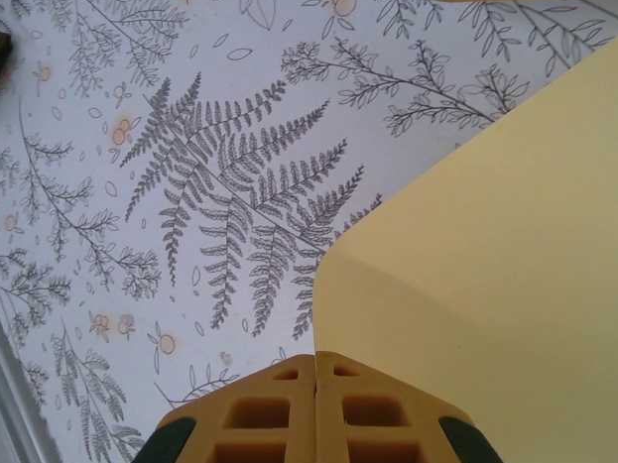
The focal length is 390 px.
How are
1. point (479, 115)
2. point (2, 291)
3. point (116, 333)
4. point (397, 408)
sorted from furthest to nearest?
point (2, 291)
point (116, 333)
point (479, 115)
point (397, 408)

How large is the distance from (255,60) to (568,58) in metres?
0.12

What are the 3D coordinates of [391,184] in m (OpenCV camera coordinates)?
(0.029, -0.017, 0.139)

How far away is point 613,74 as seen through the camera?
0.367 feet

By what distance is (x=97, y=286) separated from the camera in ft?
0.64

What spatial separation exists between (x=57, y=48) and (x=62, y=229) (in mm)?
108

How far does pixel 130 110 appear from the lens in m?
0.20

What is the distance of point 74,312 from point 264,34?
0.16 metres

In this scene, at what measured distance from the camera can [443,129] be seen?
0.13 meters

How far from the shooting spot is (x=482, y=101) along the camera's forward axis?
12.9 cm

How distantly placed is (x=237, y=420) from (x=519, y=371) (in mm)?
84

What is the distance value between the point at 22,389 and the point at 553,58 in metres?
0.28

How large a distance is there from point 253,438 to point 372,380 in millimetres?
27

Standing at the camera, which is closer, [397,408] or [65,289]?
[397,408]

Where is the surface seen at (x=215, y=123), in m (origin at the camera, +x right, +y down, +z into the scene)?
(-0.041, -0.048, 0.174)

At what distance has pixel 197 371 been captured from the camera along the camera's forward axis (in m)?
0.17

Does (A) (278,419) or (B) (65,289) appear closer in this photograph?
(A) (278,419)

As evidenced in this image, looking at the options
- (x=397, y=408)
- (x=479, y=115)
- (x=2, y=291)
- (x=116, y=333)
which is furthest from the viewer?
(x=2, y=291)

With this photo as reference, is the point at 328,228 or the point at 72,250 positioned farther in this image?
the point at 72,250

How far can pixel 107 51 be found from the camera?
0.683 feet

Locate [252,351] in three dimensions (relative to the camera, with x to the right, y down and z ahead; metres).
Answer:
(-0.022, 0.048, 0.155)

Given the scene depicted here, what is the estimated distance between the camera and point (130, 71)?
19.9 cm

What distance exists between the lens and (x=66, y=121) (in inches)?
8.51
